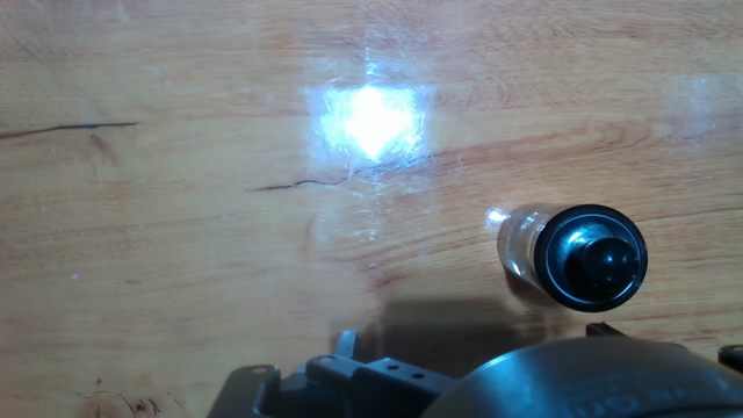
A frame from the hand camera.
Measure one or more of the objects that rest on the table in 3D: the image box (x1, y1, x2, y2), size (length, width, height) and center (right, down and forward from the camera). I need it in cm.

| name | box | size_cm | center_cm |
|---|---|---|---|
| clear jar with black lid | [498, 203, 648, 312] | [6.1, 5.7, 15.4] | [12.6, 2.7, 34.9] |

